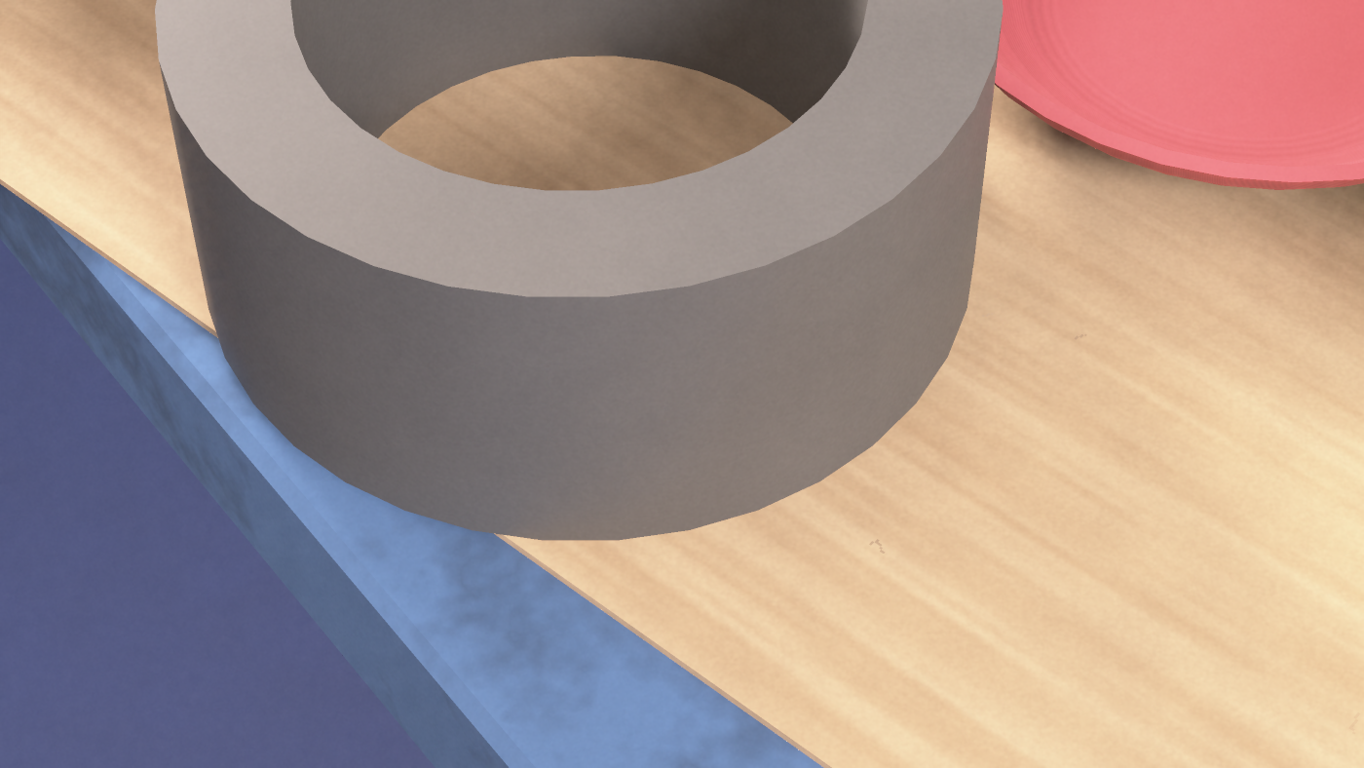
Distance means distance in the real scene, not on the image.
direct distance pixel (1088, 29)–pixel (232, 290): 14.2 cm.
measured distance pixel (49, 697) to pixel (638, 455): 109.5 cm.
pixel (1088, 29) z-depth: 42.2 cm.
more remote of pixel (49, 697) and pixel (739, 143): Pixel (49, 697).
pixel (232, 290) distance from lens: 36.1 cm.
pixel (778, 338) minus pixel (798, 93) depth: -6.7 cm.
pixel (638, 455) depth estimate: 35.1 cm.
